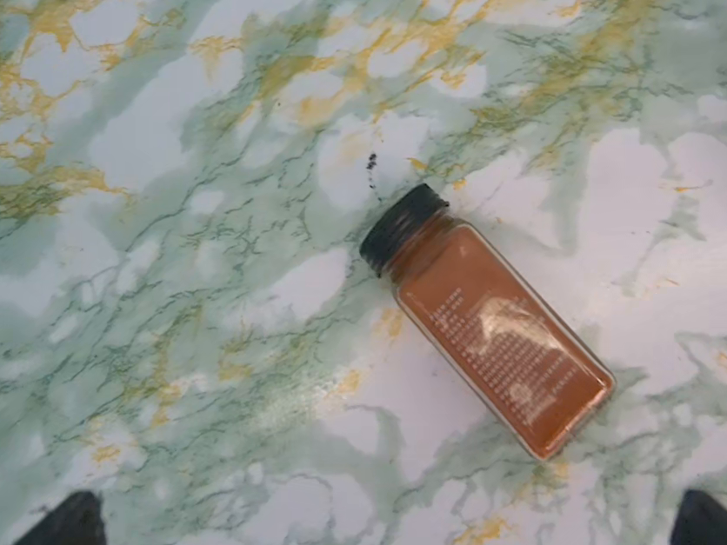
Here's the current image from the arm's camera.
Input: Does the spice bottle have a width larger than 3.3 inches?
Output: No
